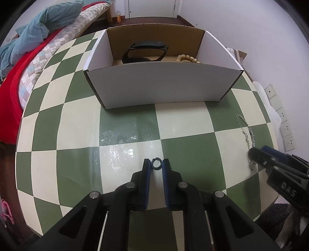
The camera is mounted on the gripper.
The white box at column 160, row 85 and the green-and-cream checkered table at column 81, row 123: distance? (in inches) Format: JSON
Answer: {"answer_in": 4.7}
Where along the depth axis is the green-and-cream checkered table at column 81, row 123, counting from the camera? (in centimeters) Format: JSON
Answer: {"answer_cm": 14.3}
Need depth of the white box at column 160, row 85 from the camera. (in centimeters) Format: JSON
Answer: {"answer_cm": 12.4}
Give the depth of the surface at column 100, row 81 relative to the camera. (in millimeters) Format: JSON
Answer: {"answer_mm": 103}
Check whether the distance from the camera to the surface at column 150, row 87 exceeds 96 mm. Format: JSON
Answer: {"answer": true}
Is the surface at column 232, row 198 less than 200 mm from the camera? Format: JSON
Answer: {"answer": true}
